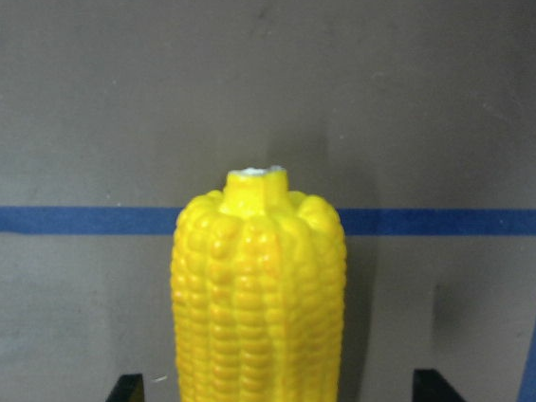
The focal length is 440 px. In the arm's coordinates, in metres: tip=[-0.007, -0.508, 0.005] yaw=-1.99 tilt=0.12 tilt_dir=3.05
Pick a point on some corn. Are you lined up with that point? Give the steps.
Corn: pixel (258, 257)
Where the gripper would land: (272, 366)
Error right in the picture ≈ -0.008 m
Error up in the picture ≈ 0.059 m
Picture right, in the arm's axes = (cos(yaw), sin(yaw)) = (cos(-1.99), sin(-1.99)) = (-0.407, -0.913)
Picture up, in the arm's axes = (-sin(yaw), cos(yaw)) = (0.913, -0.407)
Move = error right × picture right + error up × picture up = -0.008 × (-0.407, -0.913) + 0.059 × (0.913, -0.407) = (0.057, -0.017) m
Goal = tip + move = (-0.007, -0.508) + (0.057, -0.017) = (0.050, -0.525) m
Distance to move = √(0.057² + (-0.017)²) = 0.059 m
Lined up (within 0.02 m)? 0.059 ≥ 0.02, so no
